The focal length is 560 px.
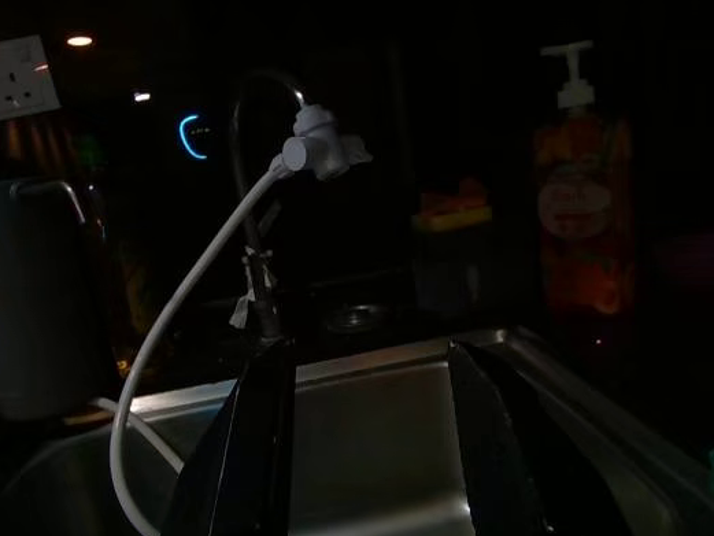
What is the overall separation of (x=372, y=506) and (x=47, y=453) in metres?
0.352

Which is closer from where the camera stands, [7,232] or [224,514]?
[224,514]

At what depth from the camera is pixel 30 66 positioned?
0.623 m

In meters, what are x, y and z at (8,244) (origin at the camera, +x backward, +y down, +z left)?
(-0.514, -0.022, 0.332)

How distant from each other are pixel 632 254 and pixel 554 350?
0.132 meters

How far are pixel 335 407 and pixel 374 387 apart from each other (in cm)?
4.9

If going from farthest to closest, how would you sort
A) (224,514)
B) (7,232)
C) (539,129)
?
(539,129)
(7,232)
(224,514)

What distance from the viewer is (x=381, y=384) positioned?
0.611m

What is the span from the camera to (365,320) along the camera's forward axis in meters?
0.676

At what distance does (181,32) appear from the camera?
0.637m

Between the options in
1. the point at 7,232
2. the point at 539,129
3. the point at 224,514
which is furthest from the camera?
the point at 539,129

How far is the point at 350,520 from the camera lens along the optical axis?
62.5 cm

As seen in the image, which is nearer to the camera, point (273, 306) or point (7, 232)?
point (7, 232)

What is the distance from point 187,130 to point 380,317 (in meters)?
0.325

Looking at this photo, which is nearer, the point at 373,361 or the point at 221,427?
the point at 221,427

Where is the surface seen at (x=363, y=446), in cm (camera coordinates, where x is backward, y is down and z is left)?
(-61.7, 19.8, -0.7)

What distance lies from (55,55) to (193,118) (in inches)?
6.67

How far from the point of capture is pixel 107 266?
59.7 centimetres

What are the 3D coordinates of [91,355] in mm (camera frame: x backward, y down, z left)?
(-585, 95, 287)

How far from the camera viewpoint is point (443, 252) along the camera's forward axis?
64.4 cm

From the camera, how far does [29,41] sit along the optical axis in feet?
2.027

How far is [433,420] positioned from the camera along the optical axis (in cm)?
61.8
